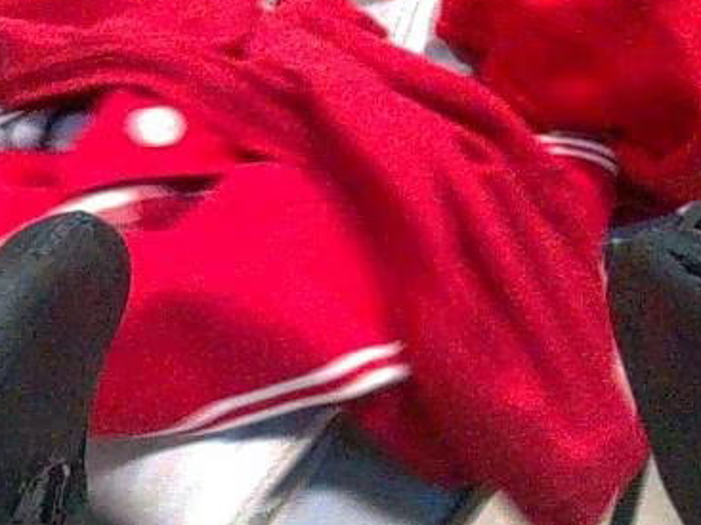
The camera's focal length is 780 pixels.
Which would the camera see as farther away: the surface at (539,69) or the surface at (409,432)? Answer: The surface at (539,69)
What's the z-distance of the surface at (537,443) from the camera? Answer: About 17.5 centimeters
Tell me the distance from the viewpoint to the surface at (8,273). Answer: About 7.5 centimeters
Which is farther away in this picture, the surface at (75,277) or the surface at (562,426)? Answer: The surface at (562,426)
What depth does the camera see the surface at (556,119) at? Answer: About 30.1 centimeters
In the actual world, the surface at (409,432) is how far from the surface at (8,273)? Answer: About 12.9 centimeters
